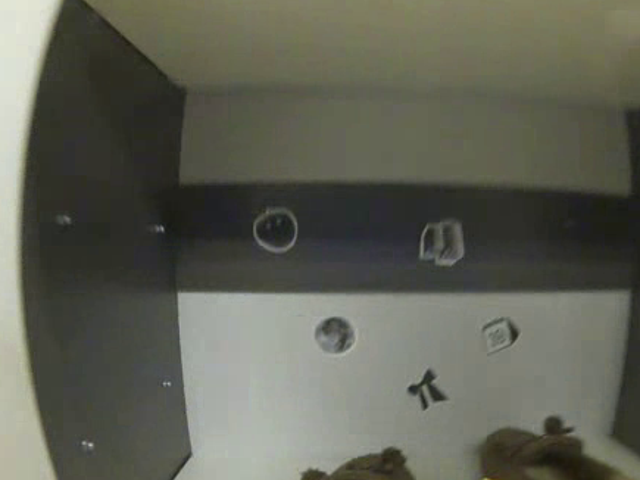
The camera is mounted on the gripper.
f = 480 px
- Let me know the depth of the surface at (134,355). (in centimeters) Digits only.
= 33.0
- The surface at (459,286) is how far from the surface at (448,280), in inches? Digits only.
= 0.5
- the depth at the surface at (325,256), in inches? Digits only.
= 16.7
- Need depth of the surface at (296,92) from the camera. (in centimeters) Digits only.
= 43.7
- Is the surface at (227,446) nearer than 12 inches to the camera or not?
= No
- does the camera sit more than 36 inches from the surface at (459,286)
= No
